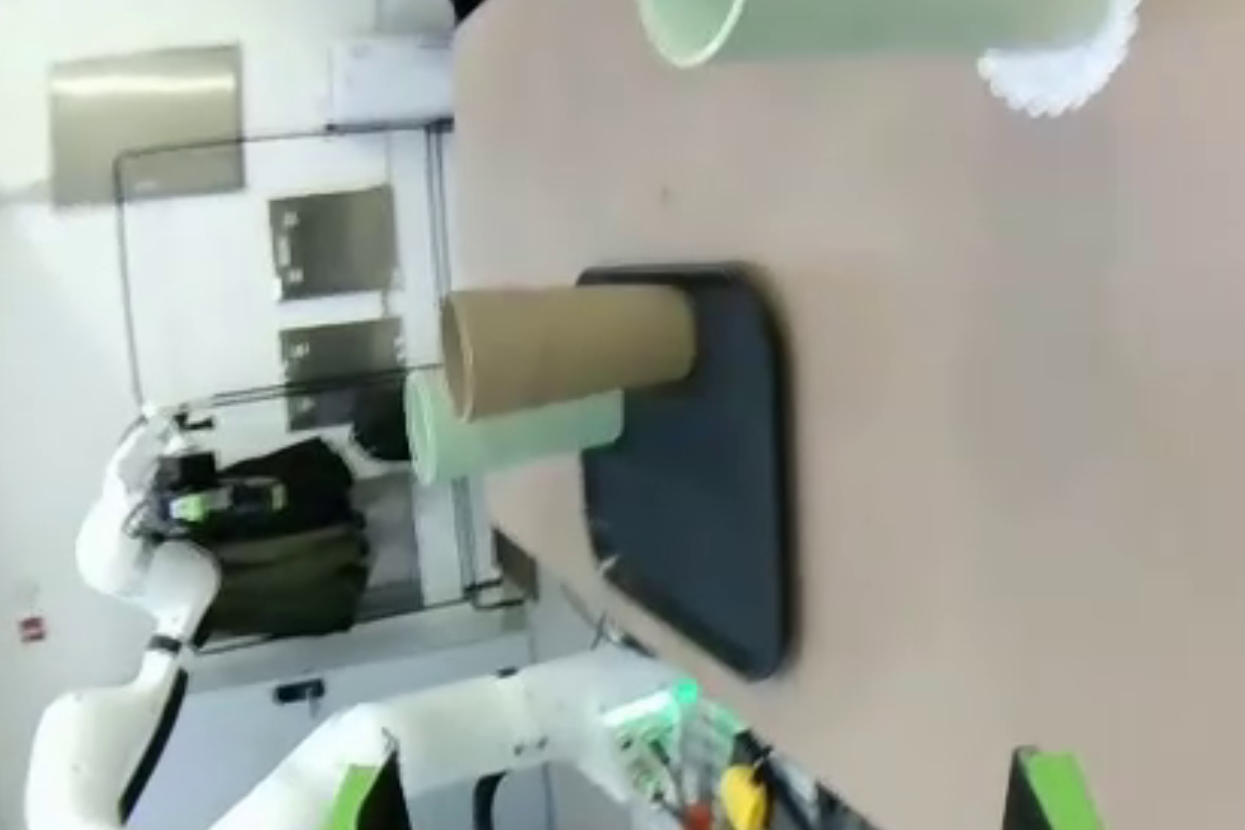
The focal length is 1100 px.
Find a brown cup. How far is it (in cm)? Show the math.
Pixel: (522, 346)
Endpoints: (443, 358), (696, 332)
Apparent size = sqrt((696 - 443)^2 + (358 - 332)^2) = 254 px
True size: about 16.7 cm
Distance from the camera = focal length * true size / apparent size = 1100 * 16.7 / 254 = 72.3 cm
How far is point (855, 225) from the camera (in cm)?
53.7
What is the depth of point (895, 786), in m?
0.579
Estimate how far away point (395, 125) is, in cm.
421.5
